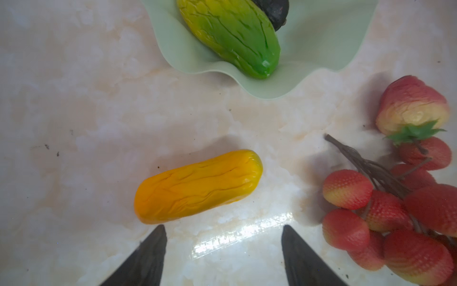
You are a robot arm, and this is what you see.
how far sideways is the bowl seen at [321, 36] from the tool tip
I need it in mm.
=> Should be 102 mm to the right.
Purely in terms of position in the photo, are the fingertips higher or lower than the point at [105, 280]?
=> The fingertips are higher in the photo.
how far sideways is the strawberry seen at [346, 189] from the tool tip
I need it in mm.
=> Should be 115 mm to the right.
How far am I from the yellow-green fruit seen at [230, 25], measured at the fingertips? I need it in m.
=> Close to 0.153 m.
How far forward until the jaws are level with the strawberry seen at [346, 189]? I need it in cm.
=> 5.1 cm.
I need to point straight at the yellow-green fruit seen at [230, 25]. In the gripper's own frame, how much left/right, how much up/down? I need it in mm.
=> Move the gripper 9 mm to the right and 111 mm up.
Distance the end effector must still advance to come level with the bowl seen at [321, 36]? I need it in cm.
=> Approx. 12.7 cm.
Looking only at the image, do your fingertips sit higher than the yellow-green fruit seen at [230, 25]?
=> No.
